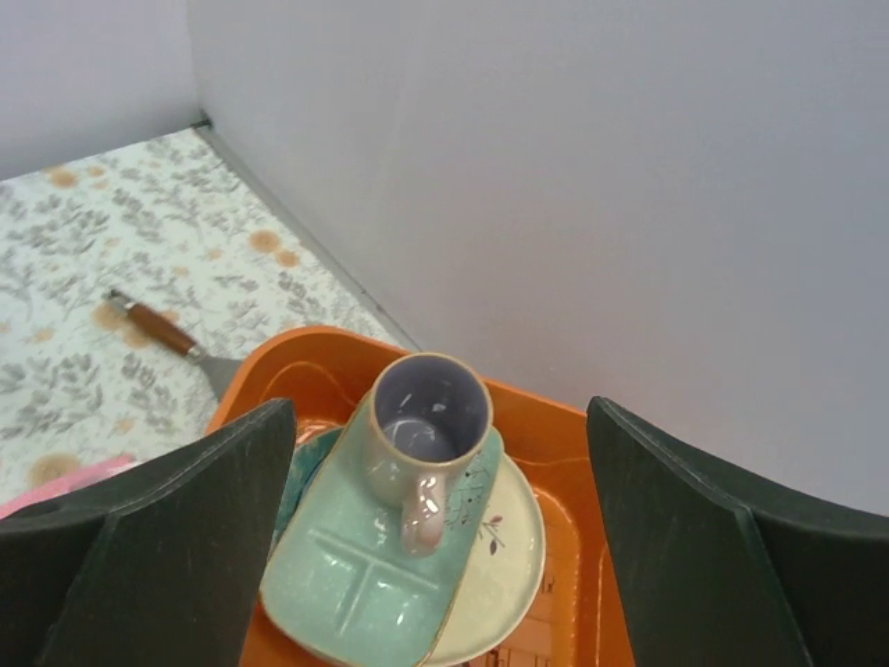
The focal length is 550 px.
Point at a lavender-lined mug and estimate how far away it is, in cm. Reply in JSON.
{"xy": [431, 416], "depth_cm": 40.4}
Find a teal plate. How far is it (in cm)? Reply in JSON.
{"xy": [343, 591], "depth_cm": 40.5}
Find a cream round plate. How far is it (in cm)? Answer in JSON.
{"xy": [504, 569], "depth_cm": 46.0}
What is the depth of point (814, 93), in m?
0.310
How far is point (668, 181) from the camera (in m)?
0.389
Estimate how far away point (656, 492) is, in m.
0.100
